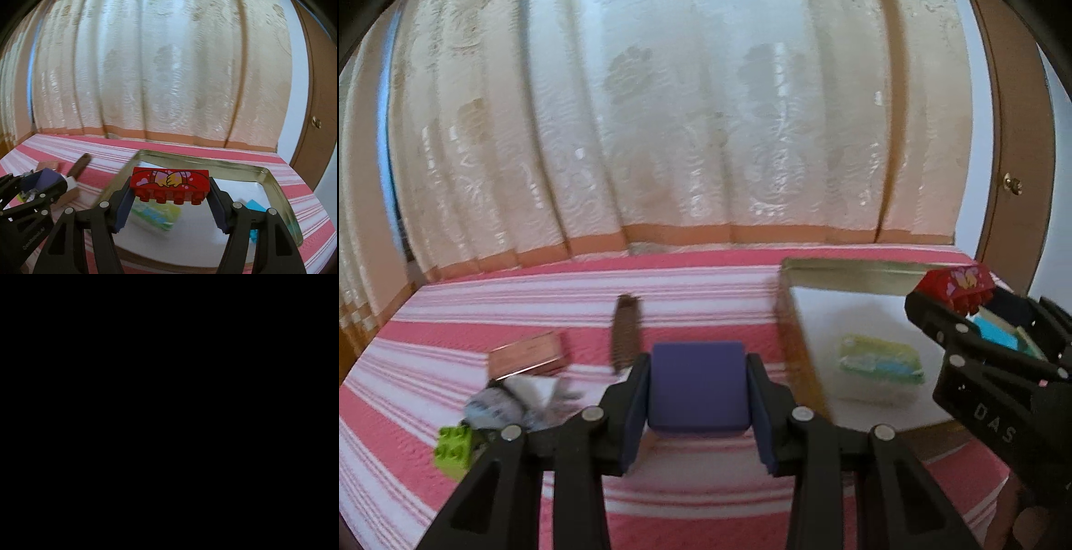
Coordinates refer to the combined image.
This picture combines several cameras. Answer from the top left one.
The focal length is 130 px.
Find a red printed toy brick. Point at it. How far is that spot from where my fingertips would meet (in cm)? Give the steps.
Where the fingertips would meet: at (170, 180), depth ≈ 12.9 cm
Red printed toy brick: at (170, 179), depth ≈ 9.8 cm
Forward = object depth - fingertip depth = 9.8 - 12.9 = -3.1 cm
Right of the fingertips ≈ 0.0 cm
Down from the fingertips ≈ -1.0 cm
Total distance = √(forward² + right² + down²) = √((-3.1)² + 0.0² + (-1.0)²) = 3.3 cm
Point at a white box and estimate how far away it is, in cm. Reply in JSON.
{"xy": [69, 190], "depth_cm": 16.3}
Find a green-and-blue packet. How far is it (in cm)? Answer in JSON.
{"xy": [156, 215], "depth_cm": 14.8}
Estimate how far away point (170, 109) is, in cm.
37.0
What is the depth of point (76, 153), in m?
0.309
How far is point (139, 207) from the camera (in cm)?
15.5
